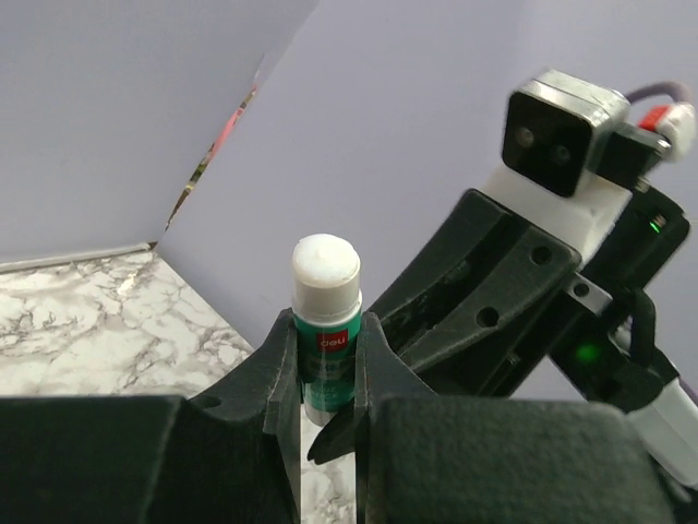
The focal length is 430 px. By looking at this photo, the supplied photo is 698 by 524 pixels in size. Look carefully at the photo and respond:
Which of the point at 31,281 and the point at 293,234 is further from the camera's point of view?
the point at 293,234

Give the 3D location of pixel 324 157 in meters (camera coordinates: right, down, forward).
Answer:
(-0.053, -0.204, 0.800)

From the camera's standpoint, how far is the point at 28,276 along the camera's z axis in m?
0.622

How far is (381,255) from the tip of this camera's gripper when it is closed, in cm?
65.1

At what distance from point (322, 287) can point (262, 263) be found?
786mm

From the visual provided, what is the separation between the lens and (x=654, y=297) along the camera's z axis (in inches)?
26.48

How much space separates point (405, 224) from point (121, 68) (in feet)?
1.616

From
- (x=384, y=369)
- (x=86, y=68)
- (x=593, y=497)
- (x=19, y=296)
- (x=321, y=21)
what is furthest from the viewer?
(x=321, y=21)

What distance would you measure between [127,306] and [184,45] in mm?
422

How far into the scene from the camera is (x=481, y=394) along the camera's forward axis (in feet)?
0.620

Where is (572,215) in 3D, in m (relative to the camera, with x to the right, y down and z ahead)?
(0.095, -0.022, 0.183)

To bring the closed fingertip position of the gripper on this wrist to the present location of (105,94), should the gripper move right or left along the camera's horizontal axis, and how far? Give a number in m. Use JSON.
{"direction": "left", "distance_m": 0.330}

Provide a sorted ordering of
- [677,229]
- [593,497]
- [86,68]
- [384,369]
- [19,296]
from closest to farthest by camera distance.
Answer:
[593,497] → [384,369] → [677,229] → [86,68] → [19,296]

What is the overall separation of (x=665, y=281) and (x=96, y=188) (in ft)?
3.012

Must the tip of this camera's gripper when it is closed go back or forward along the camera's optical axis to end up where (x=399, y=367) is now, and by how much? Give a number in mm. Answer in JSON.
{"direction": "back", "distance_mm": 54}

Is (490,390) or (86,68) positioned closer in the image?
(490,390)

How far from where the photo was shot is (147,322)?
0.714m

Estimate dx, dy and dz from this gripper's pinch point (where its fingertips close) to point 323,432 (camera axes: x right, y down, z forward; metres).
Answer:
(-0.004, 0.041, 0.006)

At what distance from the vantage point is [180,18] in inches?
23.19

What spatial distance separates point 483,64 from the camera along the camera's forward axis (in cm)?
69.2

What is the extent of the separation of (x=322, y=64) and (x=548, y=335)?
0.722m

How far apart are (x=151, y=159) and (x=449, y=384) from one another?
2.379 feet

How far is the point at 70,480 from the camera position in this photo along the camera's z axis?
30 mm

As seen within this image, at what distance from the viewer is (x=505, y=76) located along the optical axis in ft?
2.246

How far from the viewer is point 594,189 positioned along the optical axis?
0.180 meters

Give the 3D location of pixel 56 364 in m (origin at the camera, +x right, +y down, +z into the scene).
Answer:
(-0.382, 0.124, 0.544)

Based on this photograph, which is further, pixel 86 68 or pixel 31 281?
pixel 31 281
